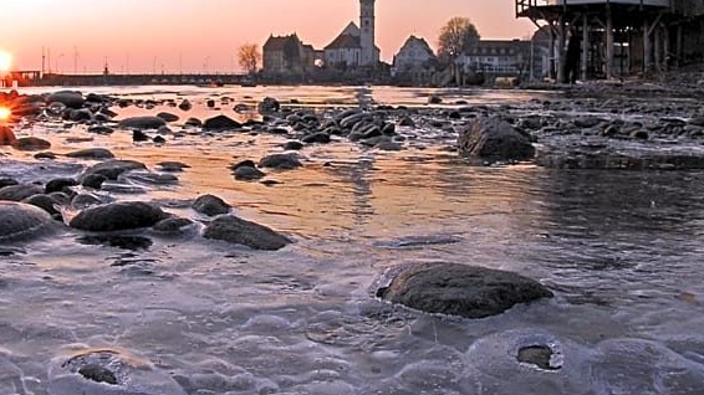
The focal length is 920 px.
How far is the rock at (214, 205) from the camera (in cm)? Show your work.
Edge pixels: (195, 198), (230, 213)
Real size ≈ 27.0 cm
Apparent size = √((230 - 195)² + (213 - 198)²) = 38 px
Distance = focal length · real size / apparent size = 920 · 27.0 / 38 = 653.7 cm
